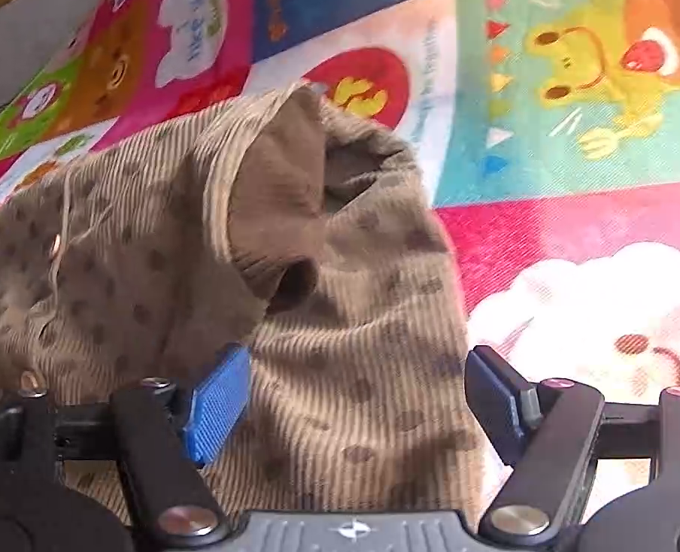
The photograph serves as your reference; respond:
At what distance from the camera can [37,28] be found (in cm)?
134.5

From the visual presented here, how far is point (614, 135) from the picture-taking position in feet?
0.836

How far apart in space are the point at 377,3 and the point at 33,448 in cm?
41.5

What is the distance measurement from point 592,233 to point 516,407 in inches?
6.05

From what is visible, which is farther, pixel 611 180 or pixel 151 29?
pixel 151 29

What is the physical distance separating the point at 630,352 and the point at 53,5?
1610mm

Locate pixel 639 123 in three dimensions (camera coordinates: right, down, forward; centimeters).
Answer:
(15.1, -7.4, 25.0)

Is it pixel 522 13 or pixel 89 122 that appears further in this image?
pixel 89 122

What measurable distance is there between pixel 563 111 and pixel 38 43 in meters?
1.581

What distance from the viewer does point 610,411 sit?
9.4 cm

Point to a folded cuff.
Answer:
[265, 204]

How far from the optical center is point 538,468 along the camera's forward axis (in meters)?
0.070

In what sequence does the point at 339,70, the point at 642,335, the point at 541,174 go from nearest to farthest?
1. the point at 642,335
2. the point at 541,174
3. the point at 339,70

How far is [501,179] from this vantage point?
10.79 inches

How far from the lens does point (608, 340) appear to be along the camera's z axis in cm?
19.0

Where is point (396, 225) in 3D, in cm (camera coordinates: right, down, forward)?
(2.5, -2.2, 25.1)

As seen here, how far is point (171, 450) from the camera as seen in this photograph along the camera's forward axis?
0.075 m

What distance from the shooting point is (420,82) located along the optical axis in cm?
35.4
